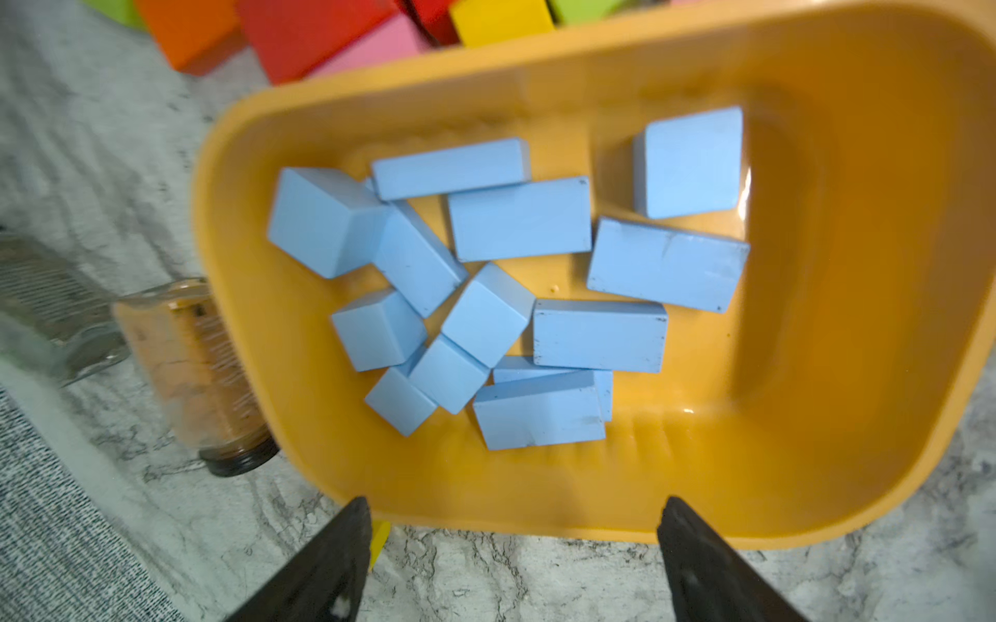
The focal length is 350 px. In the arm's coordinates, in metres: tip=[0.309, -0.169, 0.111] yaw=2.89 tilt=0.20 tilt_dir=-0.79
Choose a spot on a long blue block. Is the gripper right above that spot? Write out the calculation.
Long blue block: pixel (586, 333)
Going straight down, the gripper lands at: (537, 363)
Offset right in the picture ≈ 0.021 m
Offset up in the picture ≈ 0.017 m
Picture right, in the arm's axes = (cos(yaw), sin(yaw)) = (cos(2.89), sin(2.89)) = (-0.969, 0.249)
Picture up, in the arm's axes = (-sin(yaw), cos(yaw)) = (-0.249, -0.969)
Move = offset right × picture right + offset up × picture up = 0.021 × (-0.969, 0.249) + 0.017 × (-0.249, -0.969) = (-0.025, -0.011) m
Goal = tip + move = (0.309, -0.169) + (-0.025, -0.011) = (0.284, -0.180) m
Distance to move = √((-0.025)² + (-0.011)²) = 0.027 m
Lined up (within 0.02 m)? 0.027 ≥ 0.02, so no
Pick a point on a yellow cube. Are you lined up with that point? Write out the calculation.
Yellow cube: pixel (485, 20)
Going straight down, the gripper lands at: (537, 363)
Offset right in the picture ≈ -0.019 m
Offset up in the picture ≈ 0.125 m
Picture right, in the arm's axes = (cos(yaw), sin(yaw)) = (cos(2.89), sin(2.89)) = (-0.969, 0.249)
Picture up, in the arm's axes = (-sin(yaw), cos(yaw)) = (-0.249, -0.969)
Move = offset right × picture right + offset up × picture up = -0.019 × (-0.969, 0.249) + 0.125 × (-0.249, -0.969) = (-0.013, -0.126) m
Goal = tip + move = (0.309, -0.169) + (-0.013, -0.126) = (0.296, -0.295) m
Distance to move = √((-0.013)² + (-0.126)²) = 0.127 m
Lined up (within 0.02 m)? 0.127 ≥ 0.02, so no
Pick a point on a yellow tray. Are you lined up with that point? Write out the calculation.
Yellow tray: pixel (793, 420)
Going straight down, the gripper lands at: (537, 363)
Offset right in the picture ≈ 0.115 m
Offset up in the picture ≈ -0.015 m
Picture right, in the arm's axes = (cos(yaw), sin(yaw)) = (cos(2.89), sin(2.89)) = (-0.969, 0.249)
Picture up, in the arm's axes = (-sin(yaw), cos(yaw)) = (-0.249, -0.969)
Move = offset right × picture right + offset up × picture up = 0.115 × (-0.969, 0.249) + (-0.015) × (-0.249, -0.969) = (-0.108, 0.043) m
Goal = tip + move = (0.309, -0.169) + (-0.108, 0.043) = (0.201, -0.126) m
Distance to move = √((-0.108)² + 0.043²) = 0.116 m
Lined up (within 0.02 m)? 0.116 ≥ 0.02, so no
